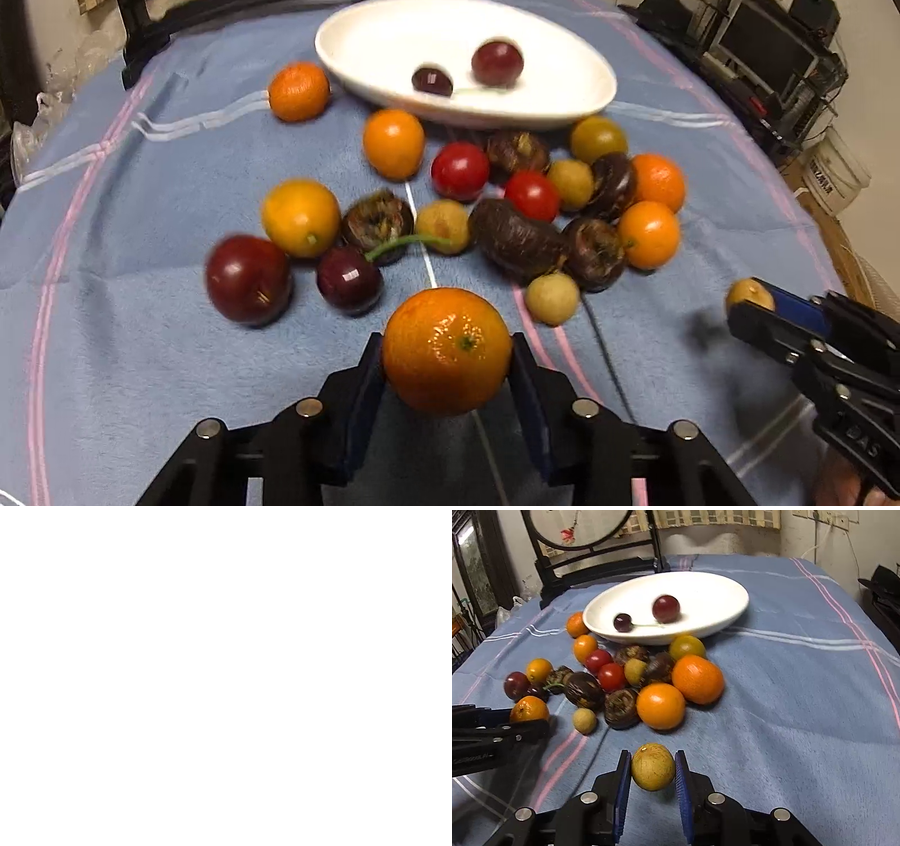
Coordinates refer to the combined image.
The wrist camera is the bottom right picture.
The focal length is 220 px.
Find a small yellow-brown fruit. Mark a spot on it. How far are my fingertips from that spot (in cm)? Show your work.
Where the fingertips would meet: pixel (655, 761), depth ≈ 12.9 cm
Small yellow-brown fruit: pixel (653, 766), depth ≈ 10.9 cm
Ahead = object depth − fingertip depth = 10.9 − 12.9 = -2.0 cm
Right of the fingertips ≈ -0.1 cm
Down from the fingertips ≈ -0.3 cm
Total distance = √(ahead² + right² + down²) = √((-2.0)² + (-0.1)² + (-0.3)²) = 2.0 cm
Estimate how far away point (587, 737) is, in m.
0.198
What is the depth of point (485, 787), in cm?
17.2
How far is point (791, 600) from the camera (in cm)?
30.7
